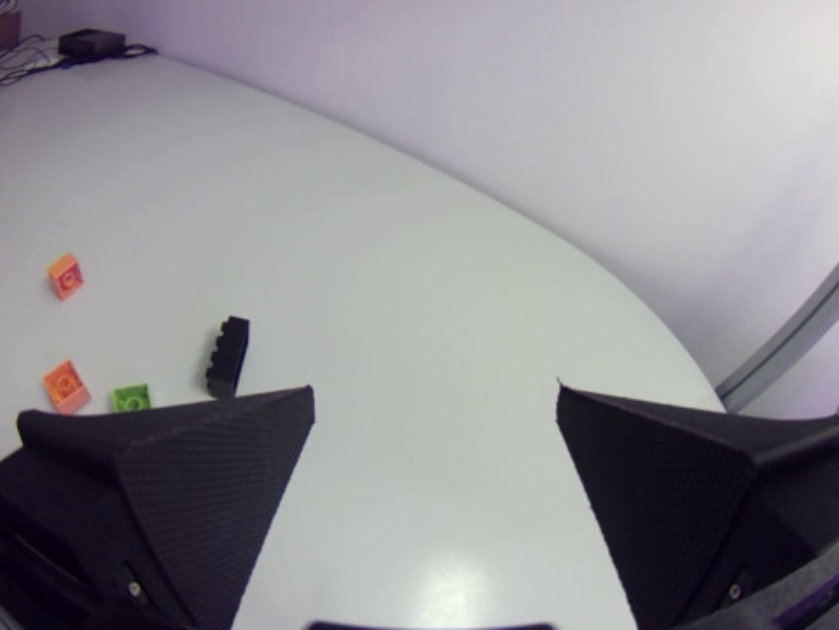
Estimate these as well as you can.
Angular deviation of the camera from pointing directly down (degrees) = 48
